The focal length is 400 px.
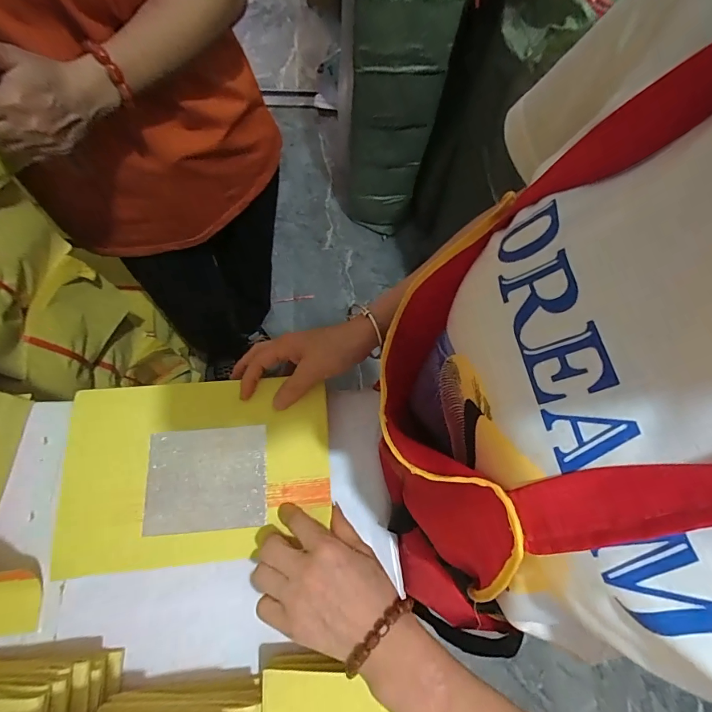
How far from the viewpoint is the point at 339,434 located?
0.417 m

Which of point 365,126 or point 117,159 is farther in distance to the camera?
point 365,126

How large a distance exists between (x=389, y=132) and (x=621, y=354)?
1289 mm

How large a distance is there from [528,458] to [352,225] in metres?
1.680

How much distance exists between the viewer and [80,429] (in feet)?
1.208

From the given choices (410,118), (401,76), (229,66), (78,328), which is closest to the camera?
(229,66)

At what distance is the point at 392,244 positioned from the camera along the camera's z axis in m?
1.638

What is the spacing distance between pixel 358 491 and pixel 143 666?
0.229 meters

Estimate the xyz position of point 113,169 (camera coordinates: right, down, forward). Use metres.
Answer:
(-0.314, -0.241, 0.517)

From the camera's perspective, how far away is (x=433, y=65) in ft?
3.378

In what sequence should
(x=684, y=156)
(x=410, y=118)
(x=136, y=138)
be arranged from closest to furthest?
(x=684, y=156) < (x=136, y=138) < (x=410, y=118)

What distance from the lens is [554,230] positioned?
0.168 meters

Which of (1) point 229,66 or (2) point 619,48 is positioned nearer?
(2) point 619,48

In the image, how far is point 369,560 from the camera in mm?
300

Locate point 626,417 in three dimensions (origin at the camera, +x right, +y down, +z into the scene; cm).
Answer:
(9.5, 2.2, 14.1)

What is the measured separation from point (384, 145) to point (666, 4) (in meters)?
1.231

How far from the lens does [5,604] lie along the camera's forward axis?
1.135ft

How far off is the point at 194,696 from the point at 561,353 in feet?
1.210

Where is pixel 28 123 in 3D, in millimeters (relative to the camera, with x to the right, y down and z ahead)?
(-302, -215, 369)

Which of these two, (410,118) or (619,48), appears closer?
(619,48)

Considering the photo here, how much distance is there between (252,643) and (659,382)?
371 millimetres

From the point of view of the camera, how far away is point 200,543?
345 mm

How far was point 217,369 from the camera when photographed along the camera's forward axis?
1.322 meters
